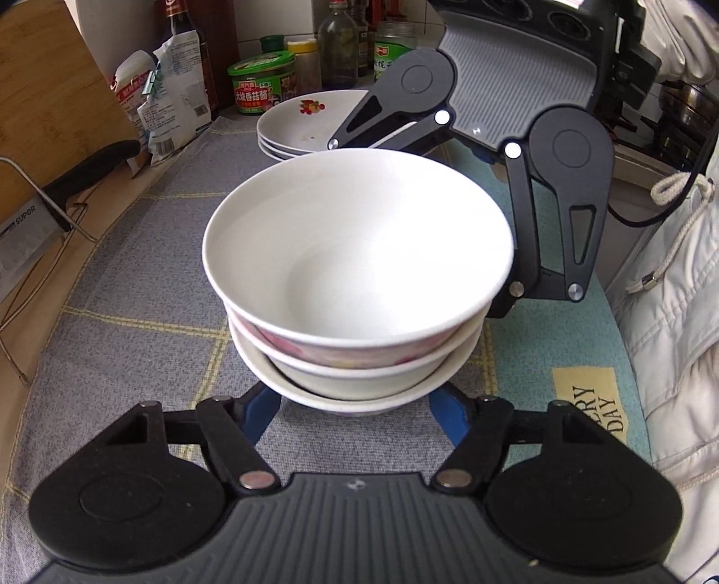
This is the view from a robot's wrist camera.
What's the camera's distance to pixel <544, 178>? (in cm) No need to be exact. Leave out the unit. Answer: 12
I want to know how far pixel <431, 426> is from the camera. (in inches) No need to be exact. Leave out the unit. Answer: 6
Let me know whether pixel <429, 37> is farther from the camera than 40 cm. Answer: yes
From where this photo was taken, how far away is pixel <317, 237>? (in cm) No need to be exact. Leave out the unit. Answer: 15
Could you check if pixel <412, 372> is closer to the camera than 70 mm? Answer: no
